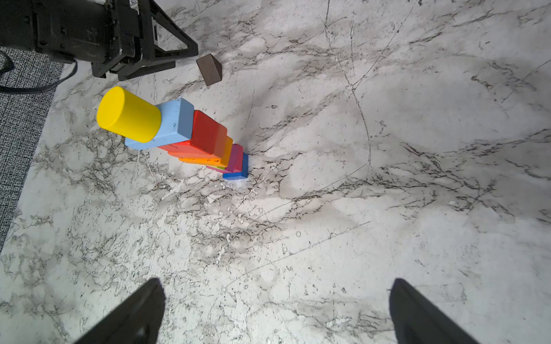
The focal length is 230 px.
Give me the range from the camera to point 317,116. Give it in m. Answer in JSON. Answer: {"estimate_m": 0.275}
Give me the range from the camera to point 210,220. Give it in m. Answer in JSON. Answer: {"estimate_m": 0.310}
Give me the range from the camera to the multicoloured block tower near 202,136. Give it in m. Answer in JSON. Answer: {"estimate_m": 0.200}
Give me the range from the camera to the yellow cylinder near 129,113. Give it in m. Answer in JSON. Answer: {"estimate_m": 0.161}
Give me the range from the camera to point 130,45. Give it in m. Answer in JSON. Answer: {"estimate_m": 0.236}
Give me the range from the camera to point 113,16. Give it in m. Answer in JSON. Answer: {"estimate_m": 0.233}
